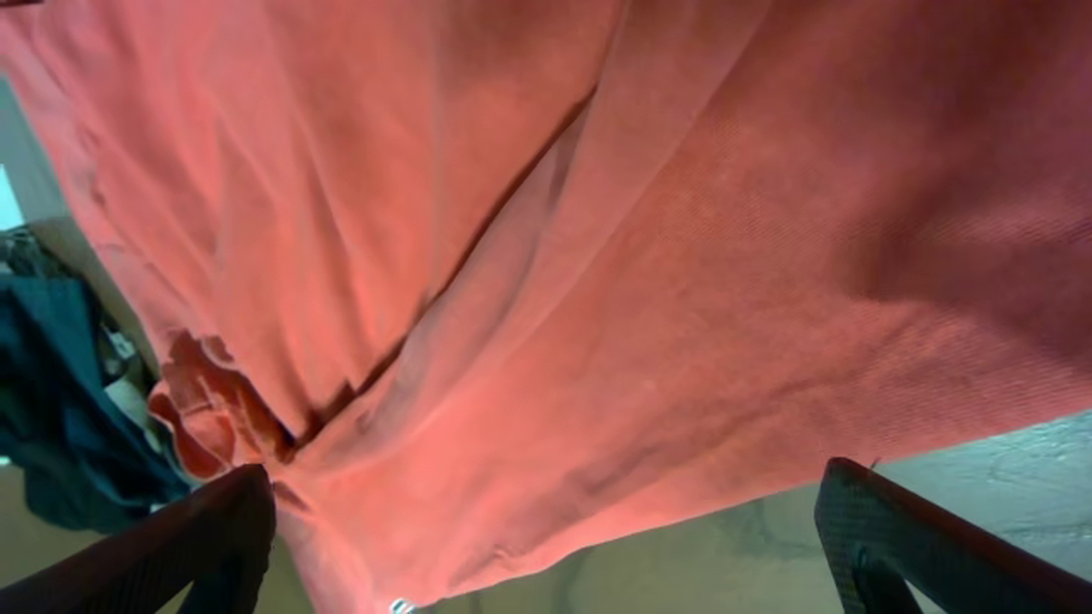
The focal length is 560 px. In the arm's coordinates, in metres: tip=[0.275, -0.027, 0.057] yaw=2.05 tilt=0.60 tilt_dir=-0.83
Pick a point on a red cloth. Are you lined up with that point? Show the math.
Red cloth: pixel (649, 256)
Where the gripper would land, going straight down: (691, 317)
Gap right in the image ≈ -0.013 m
Gap up in the image ≈ 0.014 m
Image right, in the arm's axes = (cos(yaw), sin(yaw)) = (cos(2.05), sin(2.05)) = (-0.461, 0.887)
Image up, in the arm's axes = (-sin(yaw), cos(yaw)) = (-0.887, -0.461)
Move = gap right × image right + gap up × image up = -0.013 × (-0.461, 0.887) + 0.014 × (-0.887, -0.461) = (-0.006, -0.018) m
Target = tip + move = (0.275, -0.027) + (-0.006, -0.018) = (0.269, -0.045) m
Distance to move = √((-0.006)² + (-0.018)²) = 0.019 m
Lined up (within 0.02 m)? 0.019 < 0.02, so yes
